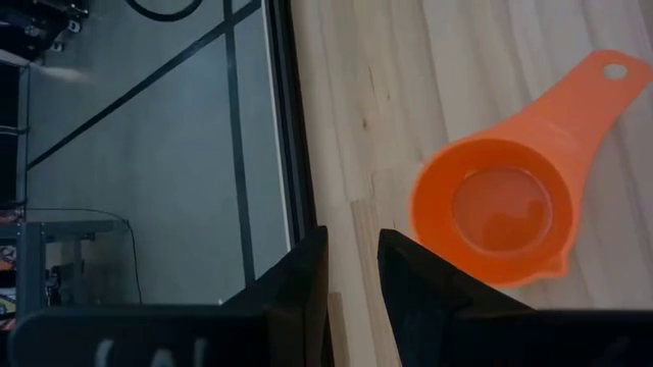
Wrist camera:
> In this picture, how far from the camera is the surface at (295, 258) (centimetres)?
7.9
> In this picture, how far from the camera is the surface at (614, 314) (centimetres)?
3.5
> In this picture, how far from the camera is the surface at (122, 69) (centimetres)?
254.4
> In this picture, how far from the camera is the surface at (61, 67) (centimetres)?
337.8
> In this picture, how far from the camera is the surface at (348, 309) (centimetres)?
28.7
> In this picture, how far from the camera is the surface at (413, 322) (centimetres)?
7.6
